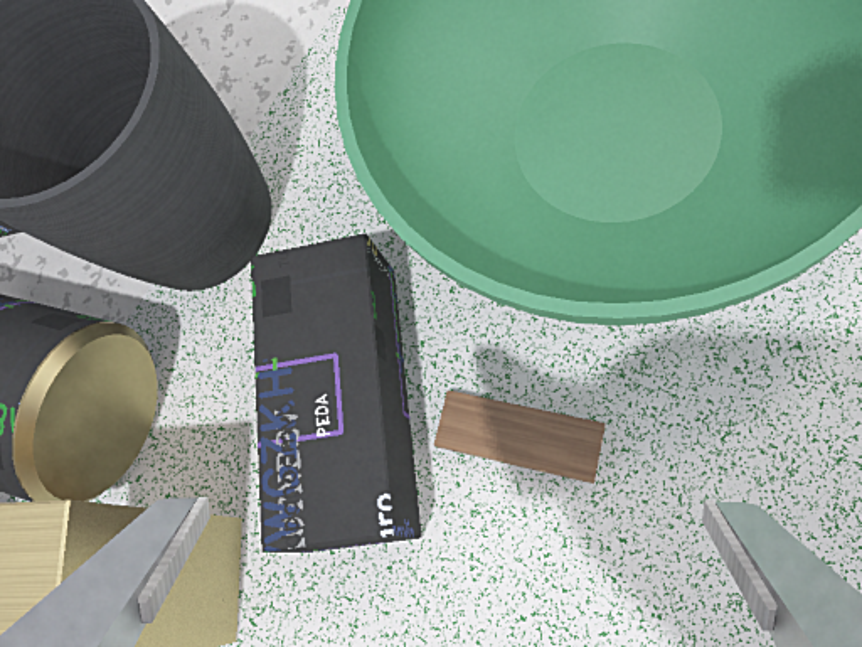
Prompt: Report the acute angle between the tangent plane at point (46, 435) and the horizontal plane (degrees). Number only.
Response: 90

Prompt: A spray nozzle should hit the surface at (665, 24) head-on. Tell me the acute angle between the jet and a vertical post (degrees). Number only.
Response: 28

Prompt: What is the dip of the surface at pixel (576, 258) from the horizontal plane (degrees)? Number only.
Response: 34

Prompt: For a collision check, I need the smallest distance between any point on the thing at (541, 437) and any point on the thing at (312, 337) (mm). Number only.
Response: 10

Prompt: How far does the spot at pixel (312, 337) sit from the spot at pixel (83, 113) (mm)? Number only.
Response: 145

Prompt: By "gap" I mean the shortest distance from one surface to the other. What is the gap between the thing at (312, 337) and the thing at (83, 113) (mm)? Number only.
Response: 19

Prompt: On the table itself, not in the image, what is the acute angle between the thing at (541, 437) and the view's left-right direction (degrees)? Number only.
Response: 14

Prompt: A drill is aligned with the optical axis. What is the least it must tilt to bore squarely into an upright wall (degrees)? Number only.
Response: 69

